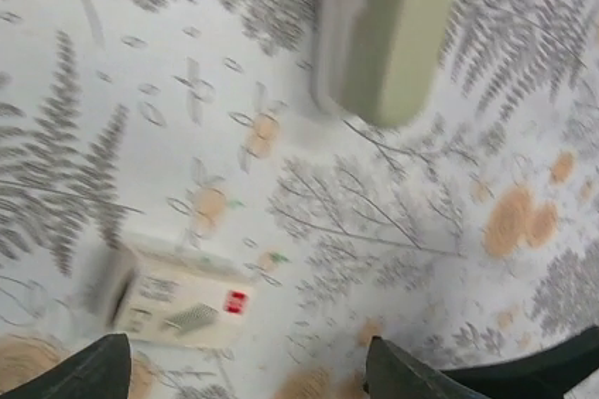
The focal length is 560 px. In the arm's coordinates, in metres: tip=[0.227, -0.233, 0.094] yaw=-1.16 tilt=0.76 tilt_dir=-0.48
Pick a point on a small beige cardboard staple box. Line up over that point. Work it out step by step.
Small beige cardboard staple box: at (171, 304)
Going straight down, the gripper lands at: (151, 279)
Gap right in the image: about 0.008 m
Gap up in the image: about -0.012 m
Image right, in the arm's axes = (cos(yaw), sin(yaw)) = (cos(-1.16), sin(-1.16)) = (0.399, -0.917)
Image up, in the arm's axes = (-sin(yaw), cos(yaw)) = (0.917, 0.399)
Move = gap right * image right + gap up * image up = 0.008 * (0.399, -0.917) + (-0.012) * (0.917, 0.399) = (-0.008, -0.012) m
Goal = tip + move = (0.227, -0.233) + (-0.008, -0.012) = (0.219, -0.245) m
Distance to move = sqrt((-0.008)^2 + (-0.012)^2) = 0.014 m
Lined up before moving (within 0.02 m)? 0.014 < 0.02, so yes
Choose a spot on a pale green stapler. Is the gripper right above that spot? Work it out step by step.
Pale green stapler: at (384, 24)
Going straight down, the gripper lands at: (151, 279)
Gap right in the image: about 0.081 m
Gap up in the image: about 0.080 m
Image right, in the arm's axes = (cos(yaw), sin(yaw)) = (cos(-1.16), sin(-1.16)) = (0.399, -0.917)
Image up, in the arm's axes = (-sin(yaw), cos(yaw)) = (0.917, 0.399)
Move = gap right * image right + gap up * image up = 0.081 * (0.399, -0.917) + 0.080 * (0.917, 0.399) = (0.106, -0.042) m
Goal = tip + move = (0.227, -0.233) + (0.106, -0.042) = (0.333, -0.275) m
Distance to move = sqrt(0.106^2 + (-0.042)^2) = 0.114 m
Lined up (within 0.02 m)? 0.114 >= 0.02, so no
